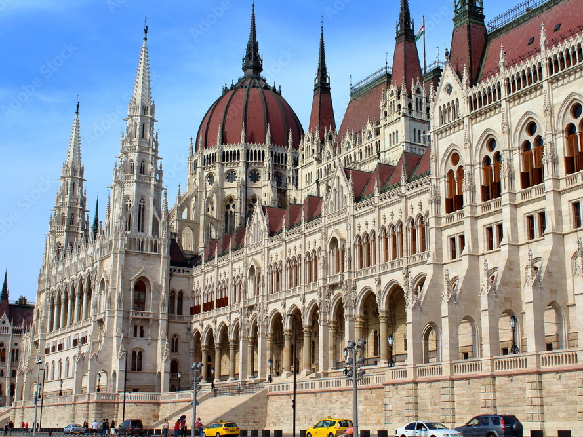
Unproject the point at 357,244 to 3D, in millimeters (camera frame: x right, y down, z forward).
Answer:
(4825, 1863, 58573)

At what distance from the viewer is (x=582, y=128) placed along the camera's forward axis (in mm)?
39717

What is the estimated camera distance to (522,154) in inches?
1683

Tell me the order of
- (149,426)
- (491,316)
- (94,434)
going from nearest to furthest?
(491,316) → (94,434) → (149,426)

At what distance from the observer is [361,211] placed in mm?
58384

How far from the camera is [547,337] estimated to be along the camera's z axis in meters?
39.4

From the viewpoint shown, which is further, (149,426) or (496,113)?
(149,426)

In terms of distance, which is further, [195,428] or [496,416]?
[195,428]

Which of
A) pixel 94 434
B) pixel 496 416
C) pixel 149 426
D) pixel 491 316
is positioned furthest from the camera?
pixel 149 426

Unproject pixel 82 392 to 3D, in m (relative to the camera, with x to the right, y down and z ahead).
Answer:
(-19.81, 16.51, 76.53)

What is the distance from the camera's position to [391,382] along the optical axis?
142 ft

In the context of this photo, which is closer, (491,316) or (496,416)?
(496,416)

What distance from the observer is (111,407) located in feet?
235

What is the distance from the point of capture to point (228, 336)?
245 feet

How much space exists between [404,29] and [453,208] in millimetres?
29791

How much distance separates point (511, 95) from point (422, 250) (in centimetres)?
1253

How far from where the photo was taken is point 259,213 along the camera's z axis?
73201 mm

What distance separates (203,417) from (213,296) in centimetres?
2222

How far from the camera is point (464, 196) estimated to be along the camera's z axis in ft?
149

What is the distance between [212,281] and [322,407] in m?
32.2

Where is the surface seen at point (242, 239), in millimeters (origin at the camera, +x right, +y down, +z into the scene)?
(-4772, 2064, 79147)

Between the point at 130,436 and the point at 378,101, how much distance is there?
38675mm

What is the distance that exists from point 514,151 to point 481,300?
8491 millimetres
